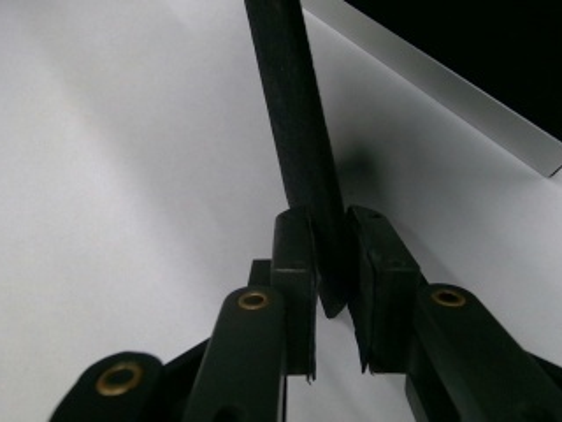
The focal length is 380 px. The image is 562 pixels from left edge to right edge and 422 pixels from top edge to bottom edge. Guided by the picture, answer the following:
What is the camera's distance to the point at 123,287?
0.481 feet

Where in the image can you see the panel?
(536, 53)

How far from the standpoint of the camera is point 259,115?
0.521 feet

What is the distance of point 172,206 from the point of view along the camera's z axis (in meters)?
0.153

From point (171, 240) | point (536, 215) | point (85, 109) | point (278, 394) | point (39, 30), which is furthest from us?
point (39, 30)

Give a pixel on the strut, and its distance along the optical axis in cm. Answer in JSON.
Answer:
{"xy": [292, 106], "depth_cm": 8.2}

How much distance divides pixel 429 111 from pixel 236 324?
119 mm

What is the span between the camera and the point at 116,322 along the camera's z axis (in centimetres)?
14.2

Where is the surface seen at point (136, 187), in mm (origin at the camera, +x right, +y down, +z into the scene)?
(-60, -10, 160)

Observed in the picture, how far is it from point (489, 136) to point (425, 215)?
0.126 feet

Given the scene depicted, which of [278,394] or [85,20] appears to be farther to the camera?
[85,20]

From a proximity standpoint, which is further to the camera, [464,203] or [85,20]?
[85,20]

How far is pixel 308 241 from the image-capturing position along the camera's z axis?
0.084m

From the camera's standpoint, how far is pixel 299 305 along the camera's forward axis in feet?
0.237

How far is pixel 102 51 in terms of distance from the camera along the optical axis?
0.617 feet

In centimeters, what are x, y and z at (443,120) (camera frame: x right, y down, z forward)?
(6.2, -3.4, 14.2)

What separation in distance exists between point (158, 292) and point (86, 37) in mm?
138

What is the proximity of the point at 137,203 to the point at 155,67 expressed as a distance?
0.219ft

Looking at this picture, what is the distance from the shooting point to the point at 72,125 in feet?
0.580
